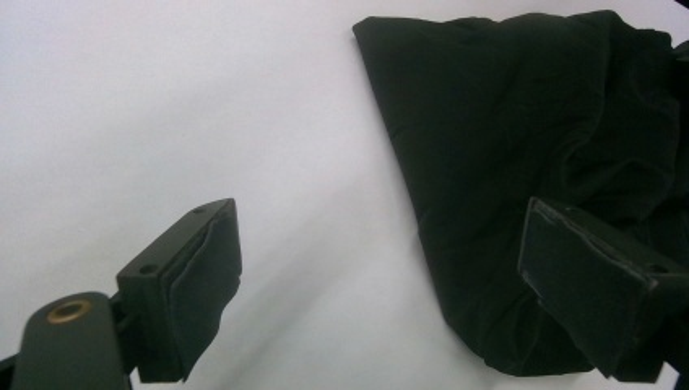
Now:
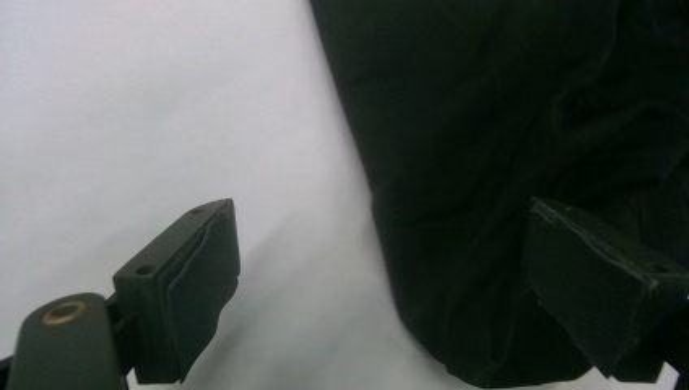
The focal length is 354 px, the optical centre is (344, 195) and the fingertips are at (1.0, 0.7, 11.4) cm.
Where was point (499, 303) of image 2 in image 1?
[529, 308]
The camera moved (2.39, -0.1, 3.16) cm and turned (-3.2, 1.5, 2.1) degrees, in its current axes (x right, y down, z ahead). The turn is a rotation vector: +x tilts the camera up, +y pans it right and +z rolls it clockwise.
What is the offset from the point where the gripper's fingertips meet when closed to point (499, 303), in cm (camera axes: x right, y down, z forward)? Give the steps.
Match in image 1: (529, 308)
Lens distortion: small
Without the rotation = (529, 308) rotated by (3.2, -1.5, -2.1) degrees = (518, 279)
Shift in y = 279 − 303 = -24 px
Pixels from centre = 279 − 195 = 84 px
Depth = (focal length × move down − pixels from centre × move ahead) ÷ shift = (354 × (-0.1) − 84 × 3.16) ÷ (-24) = (-35.4 − 265.44) ÷ (-24) = -300.84 ÷ (-24) = 12.5 cm
Right of the camera = (x − centre x) × depth ÷ focal length = (499 − 344) × 12.5 ÷ 354 = 5.5 cm
Down from the camera = (y − centre y) × depth ÷ focal length = (303 − 195) × 12.5 ÷ 354 = 3.8 cm
From the fingertips = (right, down, depth) − fingertips = (5.5, 3.8, 12.5) − (1.0, 0.7, 11.4) = (4.5, 3.1, 1.1) cm
Would the fingertips close on that exact spot? no
